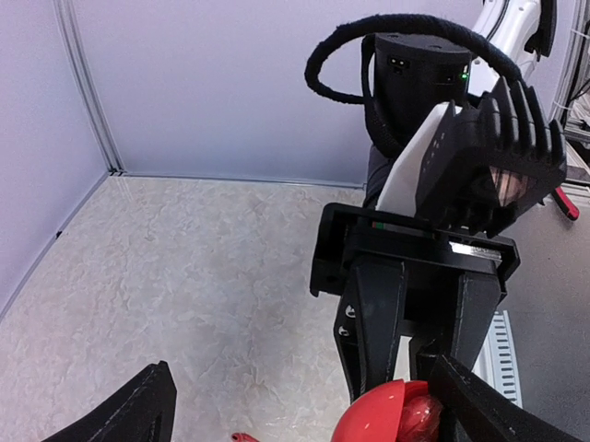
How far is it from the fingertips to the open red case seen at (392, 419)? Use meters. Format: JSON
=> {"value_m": 0.031}
